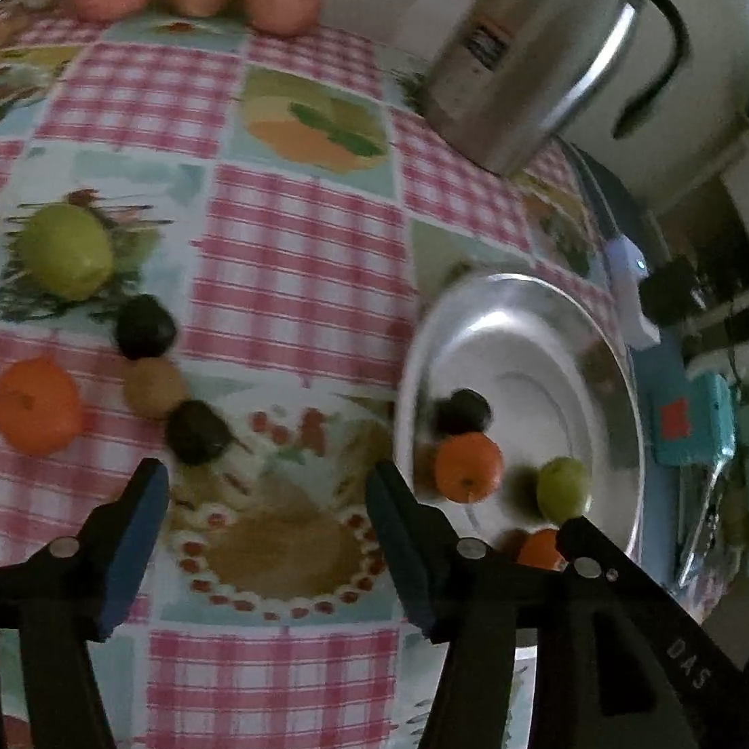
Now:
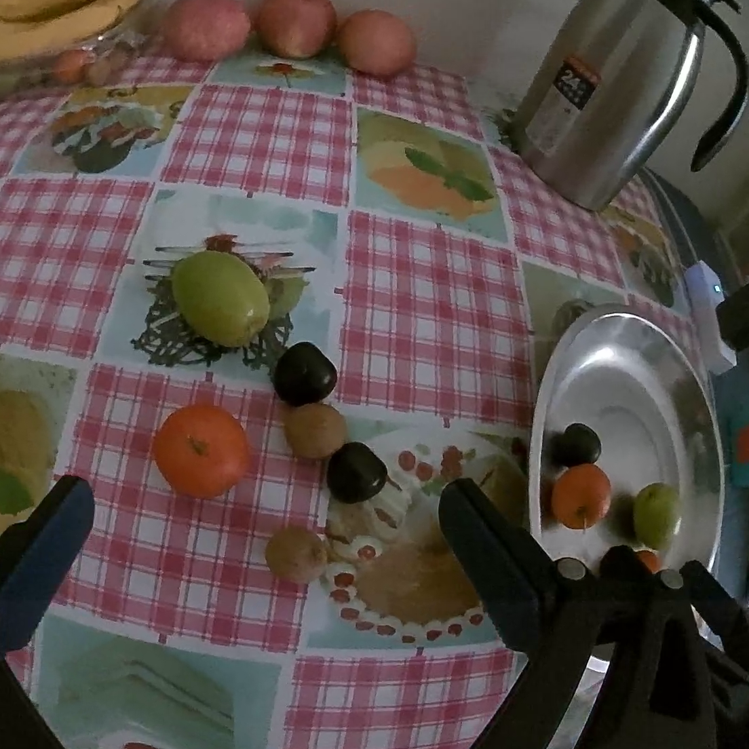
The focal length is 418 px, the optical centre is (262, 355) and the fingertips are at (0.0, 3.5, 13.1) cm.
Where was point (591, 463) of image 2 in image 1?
[480, 432]
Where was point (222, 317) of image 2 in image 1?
[60, 270]
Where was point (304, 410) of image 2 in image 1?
[140, 365]
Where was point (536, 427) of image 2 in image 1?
[405, 389]
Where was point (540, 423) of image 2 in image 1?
[411, 384]
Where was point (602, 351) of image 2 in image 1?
[497, 314]
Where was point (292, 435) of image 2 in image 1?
[129, 392]
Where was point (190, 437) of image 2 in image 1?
[19, 392]
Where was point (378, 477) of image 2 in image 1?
[222, 438]
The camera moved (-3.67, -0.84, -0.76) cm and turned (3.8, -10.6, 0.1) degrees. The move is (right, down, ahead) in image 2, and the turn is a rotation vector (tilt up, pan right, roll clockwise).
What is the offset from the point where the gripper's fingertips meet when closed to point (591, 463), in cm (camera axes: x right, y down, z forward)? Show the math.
Same point in image 1: (480, 432)
Lens distortion: too large to triangulate
Depth by eye ≈ 17.3 cm
Right of the camera ≈ 18.3 cm
Down from the camera ≈ 6.0 cm
From the fingertips = (right, down, depth) − fingertips = (18.3, 6.0, 17.3) − (0.0, 3.5, 13.1) = (18.3, 2.5, 4.2) cm
Is that point where the fingertips would close? no
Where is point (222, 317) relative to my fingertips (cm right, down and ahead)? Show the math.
Same point in image 1: (60, 270)
Lens distortion: too large to triangulate
Depth by eye ≈ 18.1 cm
Right of the camera = (x − centre x) × depth / focal length = (222 − 262) × 18.1 / 418 = -1.7 cm
Down from the camera = (y − centre y) × depth / focal length = (317 − 355) × 18.1 / 418 = -1.6 cm
From the fingertips = (right, down, depth) − fingertips = (-1.7, -1.6, 18.1) − (0.0, 3.5, 13.1) = (-1.7, -5.1, 5.0) cm
Is that point where the fingertips would close? no
